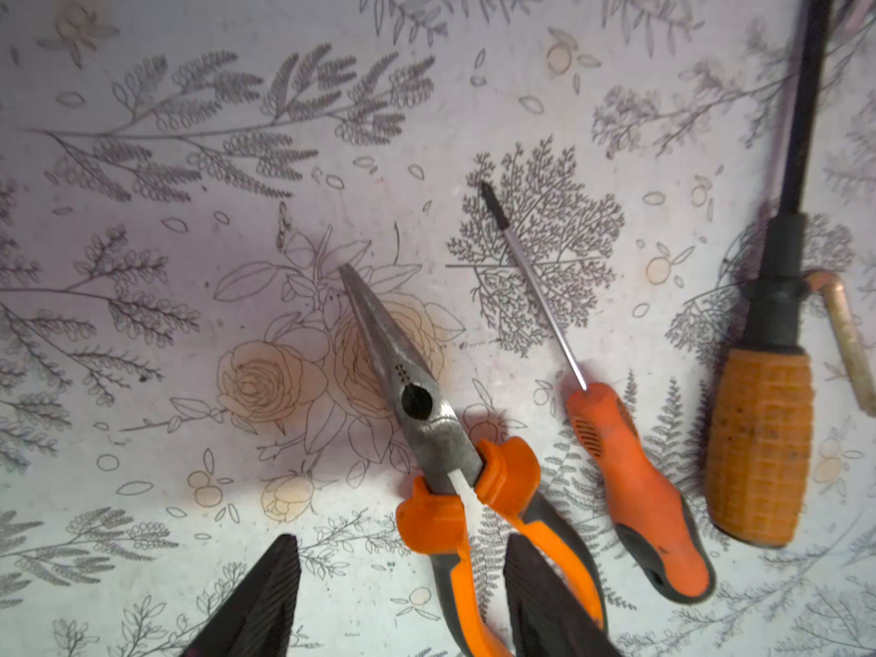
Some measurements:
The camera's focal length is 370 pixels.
L/R offset from the fingertips to the orange handle seen at (760, 445) = 12 centimetres to the right
remaining TCP advance to the orange handle seen at (760, 445) = 3 centimetres
hand lateral shift for the orange-and-black-handled screwdriver seen at (646, 505) = 8 centimetres to the right
